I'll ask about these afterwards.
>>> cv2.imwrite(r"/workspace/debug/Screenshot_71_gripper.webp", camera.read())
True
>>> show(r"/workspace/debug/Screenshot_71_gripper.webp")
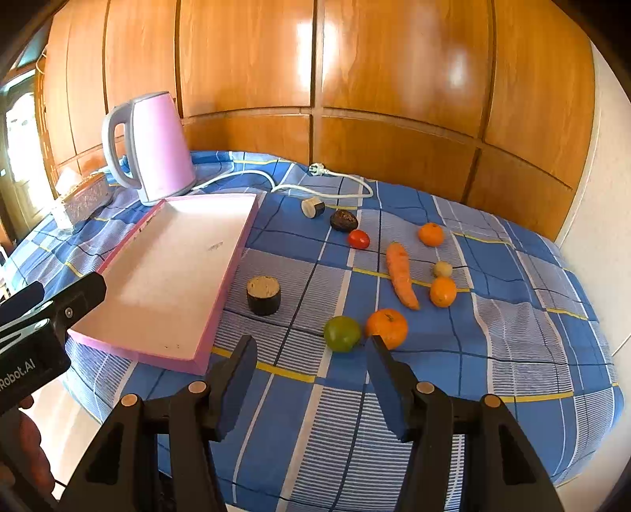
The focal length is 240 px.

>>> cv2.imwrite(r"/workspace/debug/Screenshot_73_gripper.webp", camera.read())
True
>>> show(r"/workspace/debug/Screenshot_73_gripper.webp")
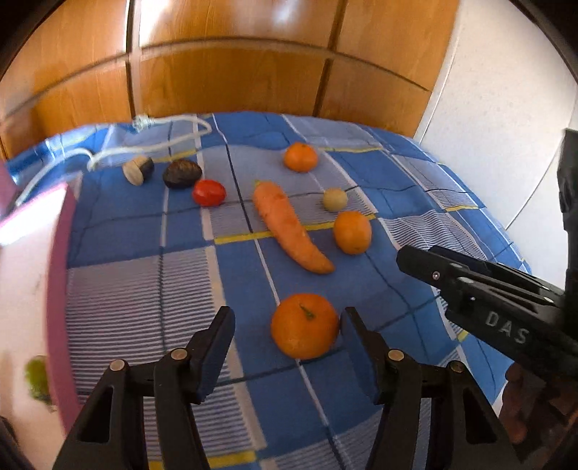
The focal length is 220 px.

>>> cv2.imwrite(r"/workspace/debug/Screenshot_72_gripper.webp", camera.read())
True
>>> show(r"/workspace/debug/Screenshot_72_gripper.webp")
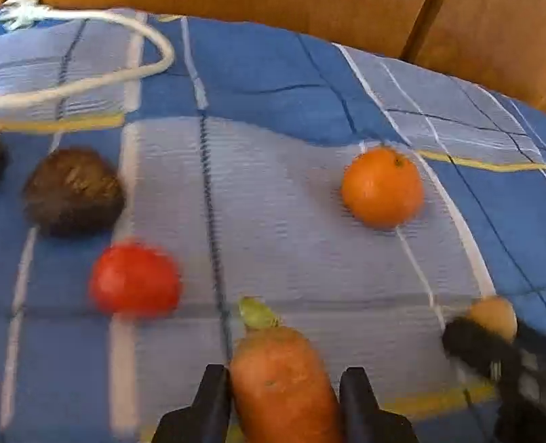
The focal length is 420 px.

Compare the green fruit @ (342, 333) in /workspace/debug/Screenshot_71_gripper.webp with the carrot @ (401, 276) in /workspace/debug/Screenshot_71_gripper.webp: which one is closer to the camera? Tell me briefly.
That would be the green fruit.

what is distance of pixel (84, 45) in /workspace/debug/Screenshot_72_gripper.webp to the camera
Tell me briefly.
230 millimeters from the camera.

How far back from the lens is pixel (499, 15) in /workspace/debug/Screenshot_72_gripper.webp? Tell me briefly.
Approximately 372 millimeters.

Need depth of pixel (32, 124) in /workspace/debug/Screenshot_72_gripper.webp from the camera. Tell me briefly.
Roughly 188 millimeters from the viewpoint.

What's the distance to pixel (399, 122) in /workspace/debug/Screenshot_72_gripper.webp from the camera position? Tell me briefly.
About 278 millimeters.

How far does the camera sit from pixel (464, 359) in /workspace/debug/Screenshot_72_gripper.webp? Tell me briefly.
It's roughly 148 millimeters from the lens.

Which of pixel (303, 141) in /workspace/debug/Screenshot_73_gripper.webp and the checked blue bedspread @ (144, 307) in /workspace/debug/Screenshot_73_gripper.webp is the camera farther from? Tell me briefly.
Looks like pixel (303, 141) in /workspace/debug/Screenshot_73_gripper.webp.

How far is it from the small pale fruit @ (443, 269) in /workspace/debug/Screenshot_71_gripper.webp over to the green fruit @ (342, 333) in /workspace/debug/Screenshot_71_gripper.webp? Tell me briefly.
About 180 millimeters apart.

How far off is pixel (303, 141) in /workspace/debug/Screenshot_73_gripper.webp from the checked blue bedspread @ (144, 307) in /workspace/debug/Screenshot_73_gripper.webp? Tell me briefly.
I'd say 308 millimeters.

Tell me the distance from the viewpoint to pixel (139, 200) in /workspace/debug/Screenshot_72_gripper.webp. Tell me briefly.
It's 175 millimeters away.

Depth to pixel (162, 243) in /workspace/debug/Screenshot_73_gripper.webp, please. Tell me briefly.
Depth: 164 millimeters.

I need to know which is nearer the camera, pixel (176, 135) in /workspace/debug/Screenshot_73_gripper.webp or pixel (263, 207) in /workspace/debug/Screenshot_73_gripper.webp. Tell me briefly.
Pretty sure it's pixel (263, 207) in /workspace/debug/Screenshot_73_gripper.webp.

